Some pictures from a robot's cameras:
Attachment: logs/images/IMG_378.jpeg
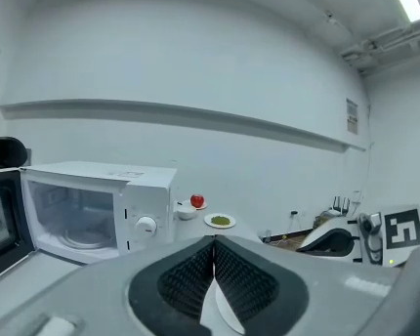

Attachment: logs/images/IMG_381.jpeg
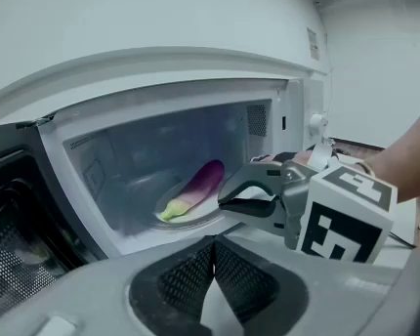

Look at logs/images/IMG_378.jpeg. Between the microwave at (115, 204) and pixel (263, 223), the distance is 5.7 feet.
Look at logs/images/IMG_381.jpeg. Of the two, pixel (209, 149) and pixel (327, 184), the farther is pixel (209, 149).
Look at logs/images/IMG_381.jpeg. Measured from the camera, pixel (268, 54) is 4.5 feet away.
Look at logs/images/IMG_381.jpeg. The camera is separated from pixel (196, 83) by 0.5 feet.
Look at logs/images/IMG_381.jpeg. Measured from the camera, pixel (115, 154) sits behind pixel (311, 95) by 0.5 feet.
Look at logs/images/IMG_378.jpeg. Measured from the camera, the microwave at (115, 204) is 0.9 feet away.
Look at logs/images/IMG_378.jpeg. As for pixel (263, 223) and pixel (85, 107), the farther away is pixel (263, 223).
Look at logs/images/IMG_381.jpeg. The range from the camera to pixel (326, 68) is 7.0 feet.
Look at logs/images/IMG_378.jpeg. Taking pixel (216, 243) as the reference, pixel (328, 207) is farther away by 5.9 feet.
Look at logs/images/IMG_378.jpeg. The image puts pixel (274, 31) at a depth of 4.3 feet.
